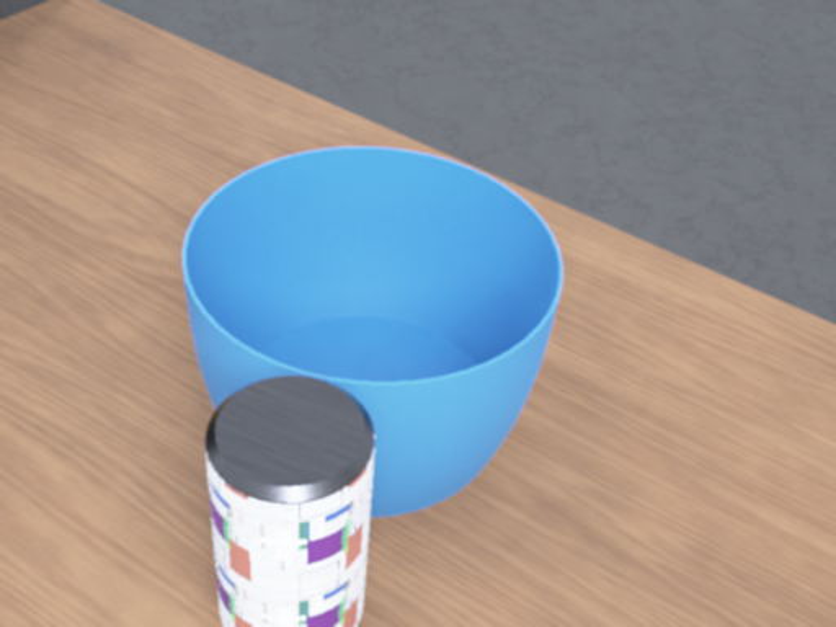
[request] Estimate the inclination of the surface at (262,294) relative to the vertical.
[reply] 13 deg.
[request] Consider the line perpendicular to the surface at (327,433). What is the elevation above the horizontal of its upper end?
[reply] 90 deg.
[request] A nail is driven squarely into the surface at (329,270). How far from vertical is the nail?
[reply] 77 deg.
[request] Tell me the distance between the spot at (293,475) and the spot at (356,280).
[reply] 25cm.
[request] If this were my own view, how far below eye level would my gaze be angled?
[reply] 41 deg.
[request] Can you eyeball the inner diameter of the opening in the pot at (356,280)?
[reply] 18cm.
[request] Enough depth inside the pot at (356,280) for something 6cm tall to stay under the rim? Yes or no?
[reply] Yes.
